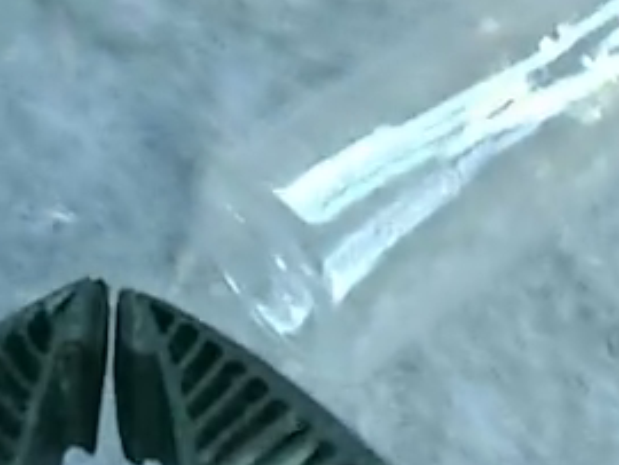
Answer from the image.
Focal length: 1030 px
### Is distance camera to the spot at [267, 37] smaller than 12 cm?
No

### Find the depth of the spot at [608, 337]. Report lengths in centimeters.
20.8 cm

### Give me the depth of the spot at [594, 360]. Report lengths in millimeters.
206 mm

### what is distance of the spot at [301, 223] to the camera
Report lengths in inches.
7.6 in

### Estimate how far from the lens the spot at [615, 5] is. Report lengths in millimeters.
229 mm

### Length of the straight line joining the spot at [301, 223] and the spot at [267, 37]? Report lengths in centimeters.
3.8 cm

